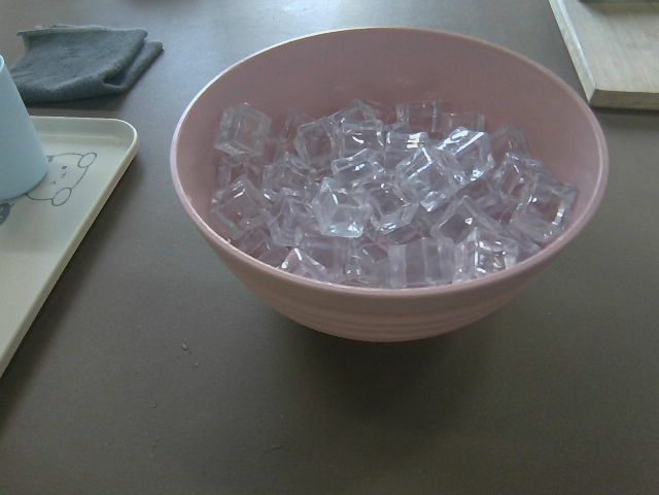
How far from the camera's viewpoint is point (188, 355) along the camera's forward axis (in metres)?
0.26

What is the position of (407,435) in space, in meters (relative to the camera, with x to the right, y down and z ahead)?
(0.037, 0.089, 0.229)

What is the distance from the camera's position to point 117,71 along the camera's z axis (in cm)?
44.8

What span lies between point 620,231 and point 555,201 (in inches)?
4.41

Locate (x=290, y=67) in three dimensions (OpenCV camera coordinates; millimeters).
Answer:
(-24, -110, 289)

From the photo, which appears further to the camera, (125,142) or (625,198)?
(125,142)

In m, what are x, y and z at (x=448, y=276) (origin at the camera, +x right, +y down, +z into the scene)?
(0.051, 0.011, 0.207)

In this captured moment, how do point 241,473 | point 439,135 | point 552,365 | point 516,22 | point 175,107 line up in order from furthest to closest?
point 516,22, point 175,107, point 439,135, point 552,365, point 241,473

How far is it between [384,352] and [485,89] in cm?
15.9

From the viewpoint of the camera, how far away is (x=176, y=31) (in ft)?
1.70

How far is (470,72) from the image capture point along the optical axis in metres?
0.28

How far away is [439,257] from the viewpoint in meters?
0.21

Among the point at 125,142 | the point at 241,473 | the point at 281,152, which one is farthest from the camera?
the point at 125,142

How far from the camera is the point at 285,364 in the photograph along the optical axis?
0.26 metres

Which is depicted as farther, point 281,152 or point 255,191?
point 281,152

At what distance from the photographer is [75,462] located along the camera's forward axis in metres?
0.23

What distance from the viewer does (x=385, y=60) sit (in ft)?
0.96

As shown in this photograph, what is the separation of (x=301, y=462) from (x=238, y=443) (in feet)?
0.10

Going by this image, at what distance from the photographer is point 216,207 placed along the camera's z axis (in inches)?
9.73

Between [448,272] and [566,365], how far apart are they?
96 millimetres

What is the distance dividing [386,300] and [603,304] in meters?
0.17

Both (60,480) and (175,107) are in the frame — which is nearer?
(60,480)

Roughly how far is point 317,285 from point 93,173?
10.82 inches
